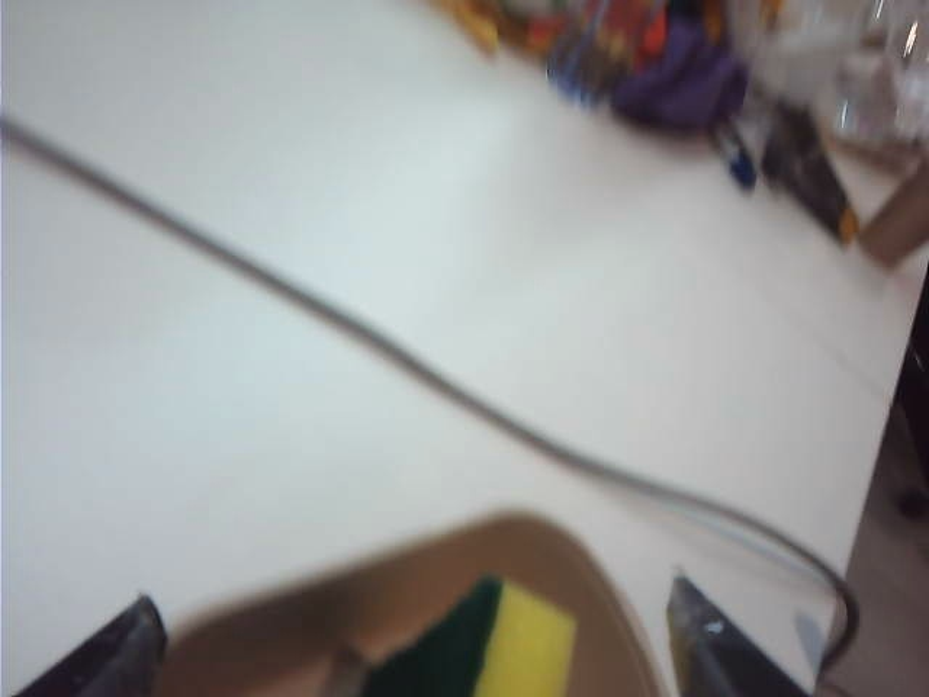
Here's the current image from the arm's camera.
Prompt: Please estimate the fingertips' distance from the sponge. Roughly is fine.
Response: 9 centimeters

Prompt: how much left or right till im lined up with the box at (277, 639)
Roughly is fine.
Response: 6 centimeters to the left

Prompt: how far do the fingers have to go forward to get to the box
Roughly is fine.
Response: 8 centimeters

